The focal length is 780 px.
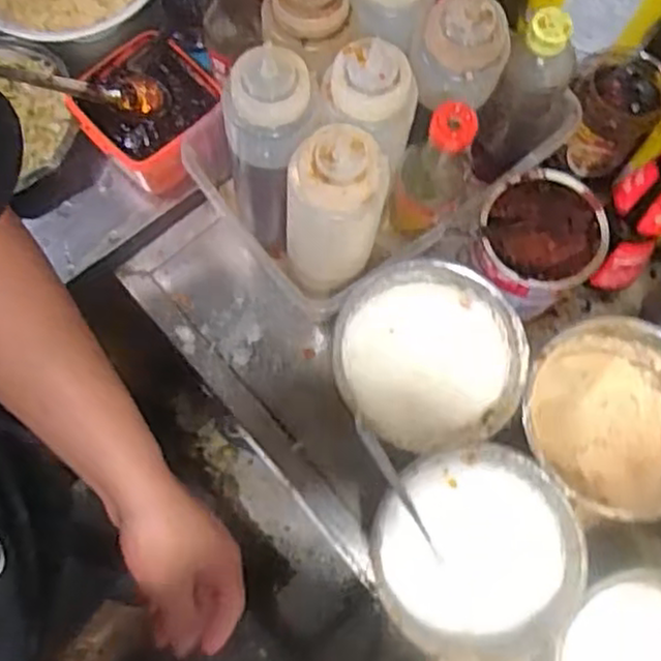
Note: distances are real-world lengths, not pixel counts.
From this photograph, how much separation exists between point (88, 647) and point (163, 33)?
42.26 inches

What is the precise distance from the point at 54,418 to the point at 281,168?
0.248 meters

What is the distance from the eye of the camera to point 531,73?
60.9 centimetres

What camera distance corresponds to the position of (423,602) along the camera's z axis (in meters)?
0.633

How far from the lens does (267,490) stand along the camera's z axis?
1461 millimetres

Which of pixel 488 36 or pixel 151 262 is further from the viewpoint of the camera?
pixel 151 262

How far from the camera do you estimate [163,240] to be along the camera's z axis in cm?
75.2

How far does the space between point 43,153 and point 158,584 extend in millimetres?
442

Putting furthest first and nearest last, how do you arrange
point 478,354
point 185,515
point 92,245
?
1. point 92,245
2. point 478,354
3. point 185,515

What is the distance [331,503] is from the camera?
2.311ft

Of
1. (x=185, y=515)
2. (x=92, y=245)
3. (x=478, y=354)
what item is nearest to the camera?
(x=185, y=515)

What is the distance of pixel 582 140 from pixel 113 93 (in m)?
0.438

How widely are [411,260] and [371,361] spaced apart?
96 mm

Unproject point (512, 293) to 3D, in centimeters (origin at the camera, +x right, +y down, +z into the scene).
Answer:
(15.2, -3.2, 65.6)

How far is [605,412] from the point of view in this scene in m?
0.704

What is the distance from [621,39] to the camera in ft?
2.268

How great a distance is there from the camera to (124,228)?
752mm

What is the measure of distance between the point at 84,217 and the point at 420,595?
468 mm

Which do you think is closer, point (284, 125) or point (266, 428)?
point (284, 125)

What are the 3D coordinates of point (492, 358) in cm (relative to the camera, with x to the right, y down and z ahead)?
(13.8, 2.3, 67.0)

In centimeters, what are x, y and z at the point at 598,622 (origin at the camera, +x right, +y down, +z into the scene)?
(20.7, 22.5, 62.5)

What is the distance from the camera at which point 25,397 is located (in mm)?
479

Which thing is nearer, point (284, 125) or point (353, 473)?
point (284, 125)
